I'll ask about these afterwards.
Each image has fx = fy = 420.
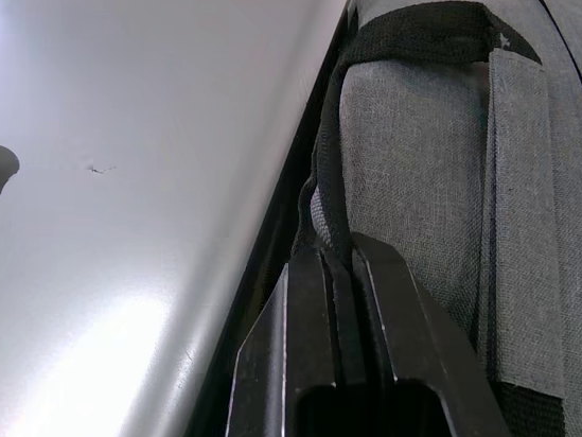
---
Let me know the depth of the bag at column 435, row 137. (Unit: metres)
Close to 0.115 m.
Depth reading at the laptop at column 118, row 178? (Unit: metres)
About 0.109 m from the camera.
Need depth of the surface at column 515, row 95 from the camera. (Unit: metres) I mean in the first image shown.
It's 0.114 m away.
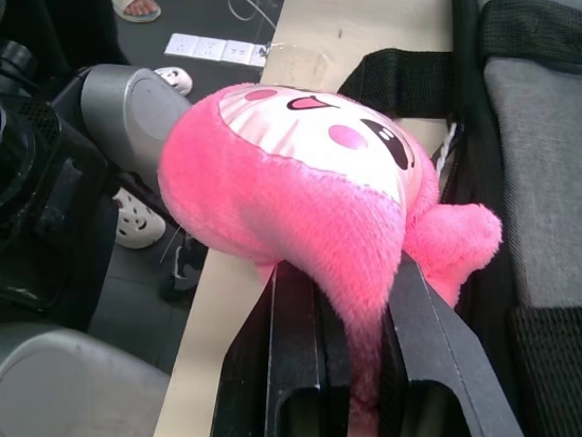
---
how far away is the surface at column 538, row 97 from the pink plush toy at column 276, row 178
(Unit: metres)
It's about 0.134 m.
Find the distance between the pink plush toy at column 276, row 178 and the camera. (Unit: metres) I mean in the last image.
0.072 m from the camera.
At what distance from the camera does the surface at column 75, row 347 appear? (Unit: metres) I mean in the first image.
Somewhere near 0.089 m.
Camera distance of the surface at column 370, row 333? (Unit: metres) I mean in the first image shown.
It's 0.065 m away.
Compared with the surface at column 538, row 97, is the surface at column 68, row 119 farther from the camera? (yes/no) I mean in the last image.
yes
